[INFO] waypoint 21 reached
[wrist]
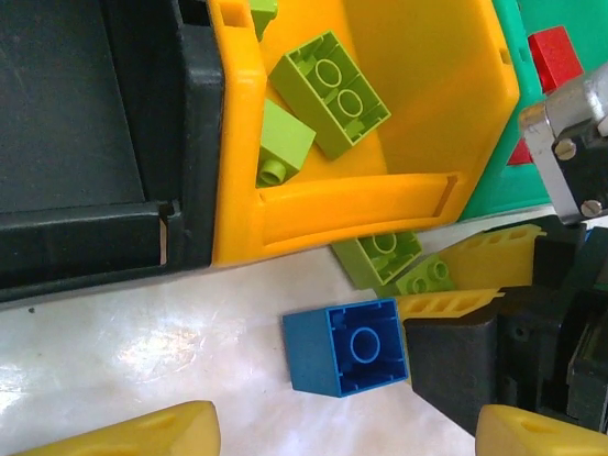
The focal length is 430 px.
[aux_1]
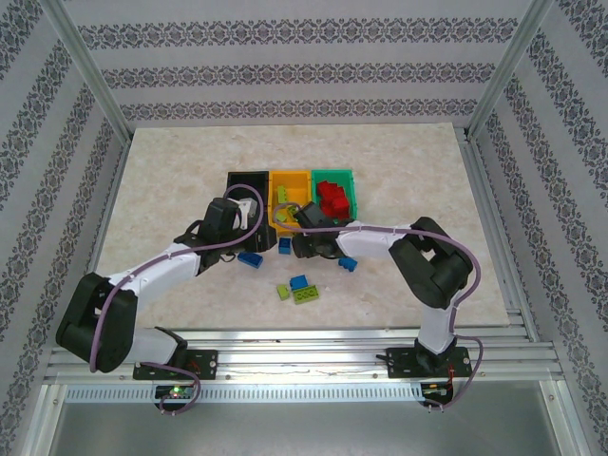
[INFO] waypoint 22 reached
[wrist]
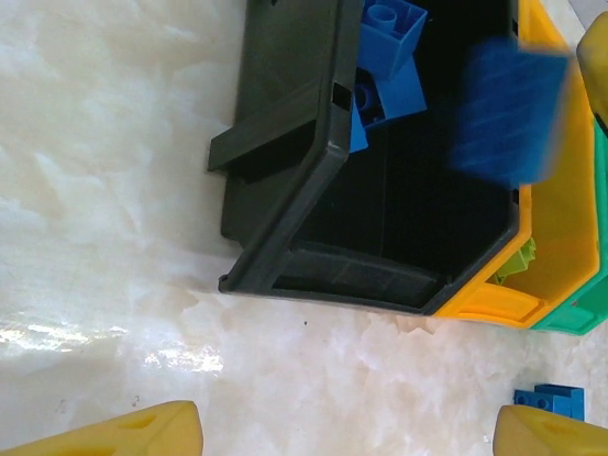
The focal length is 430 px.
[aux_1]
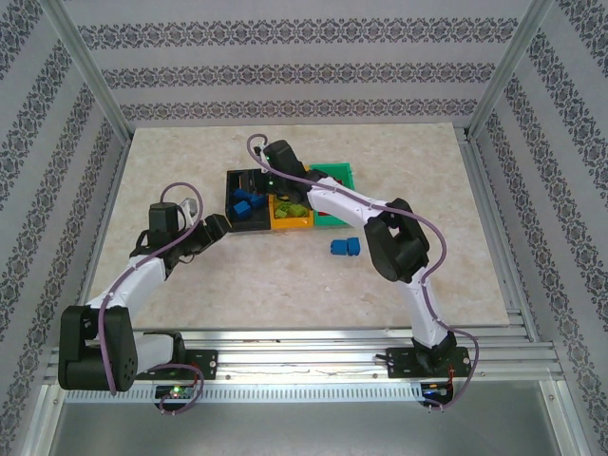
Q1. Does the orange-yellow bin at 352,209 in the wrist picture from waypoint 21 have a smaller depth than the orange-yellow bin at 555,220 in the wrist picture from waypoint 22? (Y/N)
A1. Y.

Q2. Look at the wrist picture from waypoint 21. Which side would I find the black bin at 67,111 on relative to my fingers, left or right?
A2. Left.

